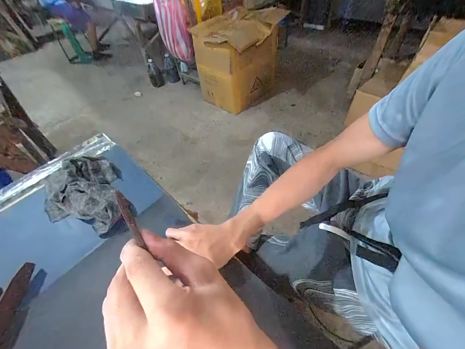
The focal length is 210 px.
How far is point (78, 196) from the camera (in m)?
0.463
